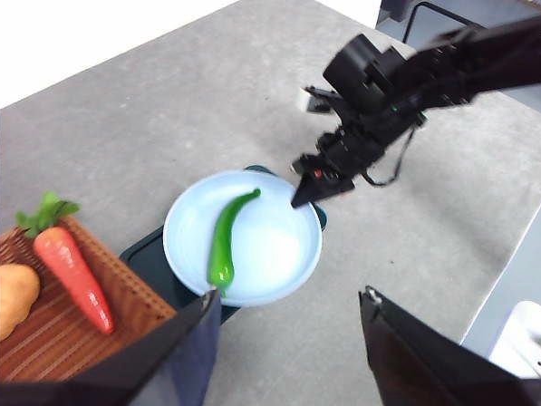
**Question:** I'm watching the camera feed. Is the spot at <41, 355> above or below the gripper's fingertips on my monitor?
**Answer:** below

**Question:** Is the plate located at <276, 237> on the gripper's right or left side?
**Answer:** left

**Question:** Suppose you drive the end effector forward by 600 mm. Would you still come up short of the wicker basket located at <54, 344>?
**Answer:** no

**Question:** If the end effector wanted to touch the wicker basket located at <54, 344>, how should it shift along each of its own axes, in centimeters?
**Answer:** 26 cm left, 22 cm down, 27 cm forward

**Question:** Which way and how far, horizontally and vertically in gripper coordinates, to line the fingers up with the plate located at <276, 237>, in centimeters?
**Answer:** 2 cm left, 14 cm down

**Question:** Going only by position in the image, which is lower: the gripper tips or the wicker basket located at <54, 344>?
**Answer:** the wicker basket located at <54, 344>

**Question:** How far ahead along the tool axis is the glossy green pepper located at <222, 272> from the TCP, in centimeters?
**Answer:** around 31 cm

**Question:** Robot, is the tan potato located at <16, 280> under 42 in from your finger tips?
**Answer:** yes

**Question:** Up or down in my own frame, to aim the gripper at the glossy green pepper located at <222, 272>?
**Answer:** down

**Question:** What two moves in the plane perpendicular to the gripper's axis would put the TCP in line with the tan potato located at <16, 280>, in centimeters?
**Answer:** 30 cm left, 15 cm down

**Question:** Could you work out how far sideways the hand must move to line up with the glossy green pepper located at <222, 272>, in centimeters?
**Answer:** 8 cm left

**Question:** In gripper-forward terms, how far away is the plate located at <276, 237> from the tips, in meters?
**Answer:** around 0.38 m

